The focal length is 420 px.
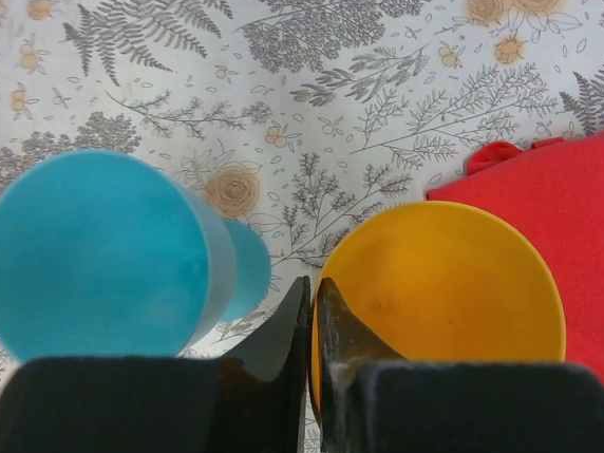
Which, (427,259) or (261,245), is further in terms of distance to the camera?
(261,245)

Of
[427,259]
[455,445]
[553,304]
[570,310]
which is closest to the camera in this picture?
[455,445]

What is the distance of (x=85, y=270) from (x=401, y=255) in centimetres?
14.7

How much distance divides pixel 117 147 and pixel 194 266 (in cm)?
13.2

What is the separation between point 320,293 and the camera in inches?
5.02

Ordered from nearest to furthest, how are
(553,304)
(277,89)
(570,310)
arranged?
(553,304) → (570,310) → (277,89)

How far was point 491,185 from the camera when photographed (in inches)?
10.86

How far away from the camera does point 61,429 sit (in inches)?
1.23

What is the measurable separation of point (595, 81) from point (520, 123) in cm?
6.6

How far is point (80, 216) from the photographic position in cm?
18.5

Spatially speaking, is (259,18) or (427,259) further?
(259,18)

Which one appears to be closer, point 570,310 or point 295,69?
point 570,310

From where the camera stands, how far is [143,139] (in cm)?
32.3

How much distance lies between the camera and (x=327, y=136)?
31.3 centimetres

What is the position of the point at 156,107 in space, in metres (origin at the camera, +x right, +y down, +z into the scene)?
(-0.113, -0.093, 0.326)

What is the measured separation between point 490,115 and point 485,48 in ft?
0.176

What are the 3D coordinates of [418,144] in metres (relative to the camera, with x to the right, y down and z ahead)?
(0.087, -0.062, 0.307)

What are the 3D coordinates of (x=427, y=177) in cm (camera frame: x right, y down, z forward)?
(9.3, -3.6, 30.4)

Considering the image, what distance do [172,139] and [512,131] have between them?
25.7 cm

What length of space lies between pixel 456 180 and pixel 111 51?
0.287m

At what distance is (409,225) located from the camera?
0.160 m

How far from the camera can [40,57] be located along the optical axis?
33.8 centimetres

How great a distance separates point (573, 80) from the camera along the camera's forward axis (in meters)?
0.304
